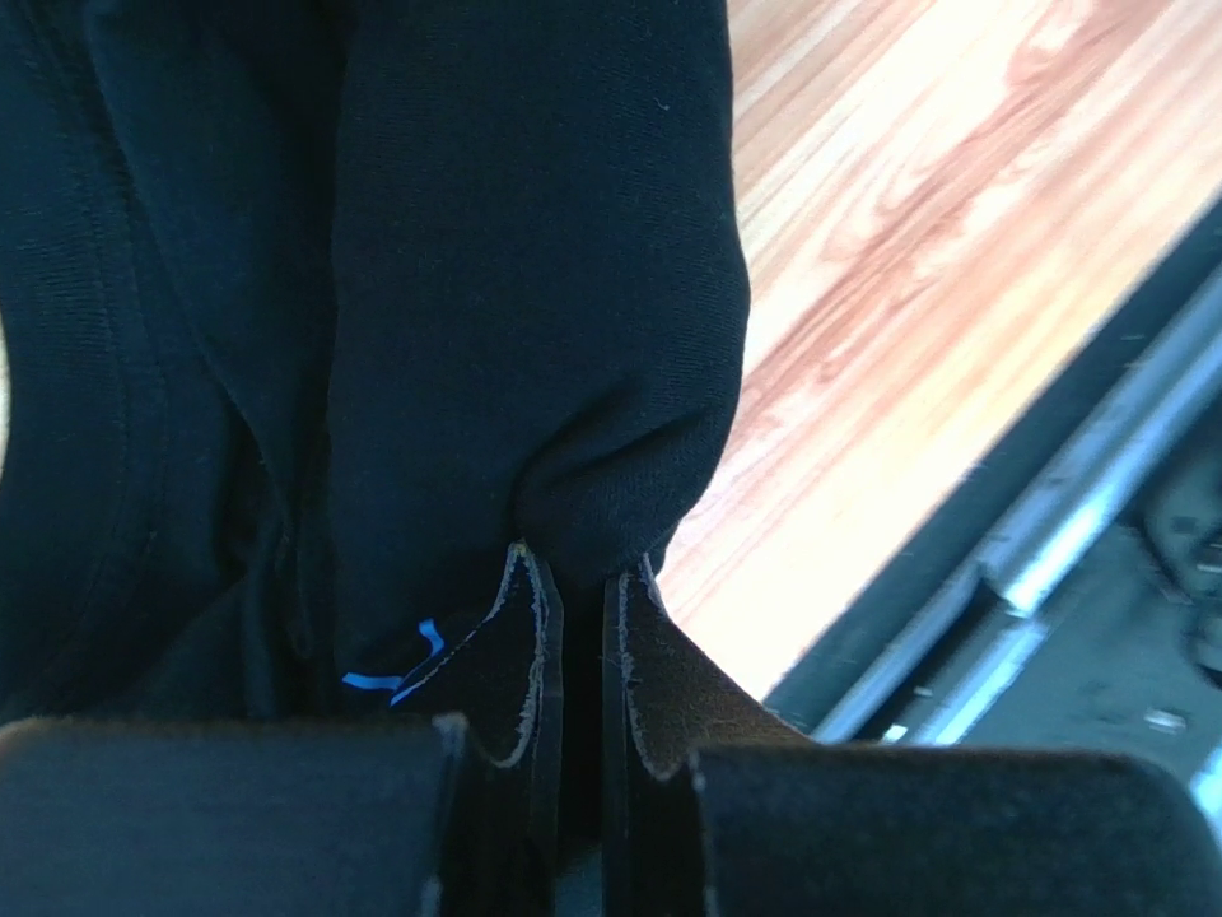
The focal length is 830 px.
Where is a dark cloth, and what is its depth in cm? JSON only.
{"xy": [355, 227], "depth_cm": 13.9}
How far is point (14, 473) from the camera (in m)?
0.147
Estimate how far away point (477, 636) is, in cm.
9.9
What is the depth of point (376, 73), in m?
0.137
